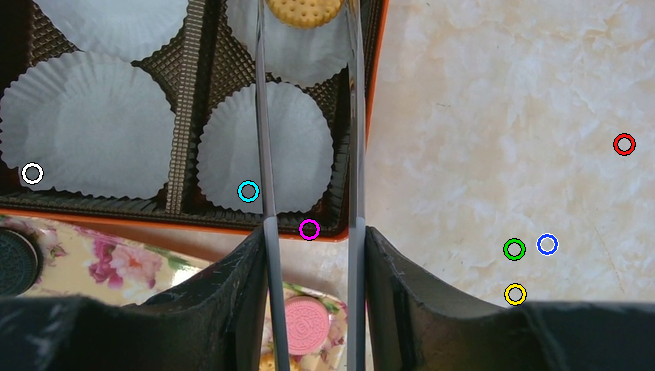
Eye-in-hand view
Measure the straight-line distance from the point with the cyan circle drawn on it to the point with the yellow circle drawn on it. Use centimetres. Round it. Roughly 26 cm
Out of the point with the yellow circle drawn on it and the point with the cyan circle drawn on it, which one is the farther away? The point with the yellow circle drawn on it
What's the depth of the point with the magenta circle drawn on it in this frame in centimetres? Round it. Roughly 21 cm
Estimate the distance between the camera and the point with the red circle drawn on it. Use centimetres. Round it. Roughly 32 cm
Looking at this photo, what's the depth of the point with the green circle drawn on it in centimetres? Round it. Roughly 30 cm
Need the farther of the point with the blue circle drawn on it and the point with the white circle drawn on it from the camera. The point with the blue circle drawn on it
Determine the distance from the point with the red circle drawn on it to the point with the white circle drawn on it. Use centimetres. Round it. Roughly 47 cm
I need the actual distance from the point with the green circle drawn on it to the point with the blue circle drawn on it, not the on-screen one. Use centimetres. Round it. Roughly 4 cm
